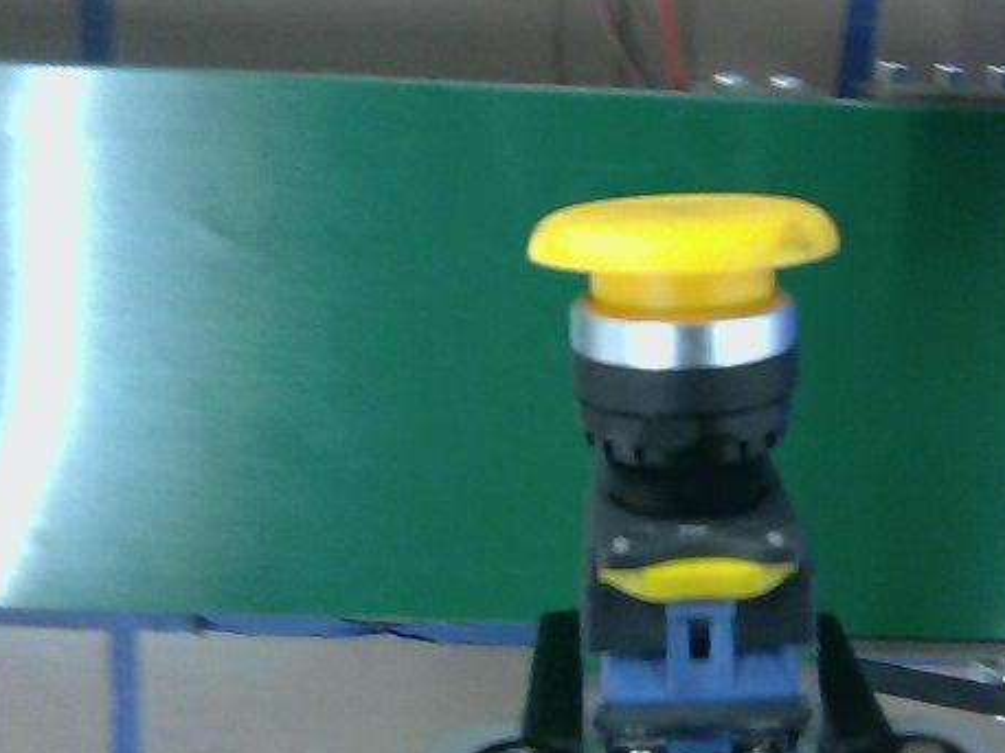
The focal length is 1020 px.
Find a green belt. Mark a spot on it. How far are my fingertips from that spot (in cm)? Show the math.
Where the fingertips would meet: pixel (688, 677), depth ≈ 16.0 cm
Green belt: pixel (238, 354), depth ≈ 26.8 cm
Forward = object depth − fingertip depth = 26.8 − 16.0 = 10.8 cm
Right of the fingertips ≈ -11.0 cm
Down from the fingertips ≈ -4.6 cm
Distance = √(forward² + right² + down²) = √(10.8² + (-11.0)² + (-4.6)²) = 16.1 cm
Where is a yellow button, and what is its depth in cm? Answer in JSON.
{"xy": [681, 238], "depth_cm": 12.4}
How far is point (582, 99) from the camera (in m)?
0.253
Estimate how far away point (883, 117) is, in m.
0.255
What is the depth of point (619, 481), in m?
0.131
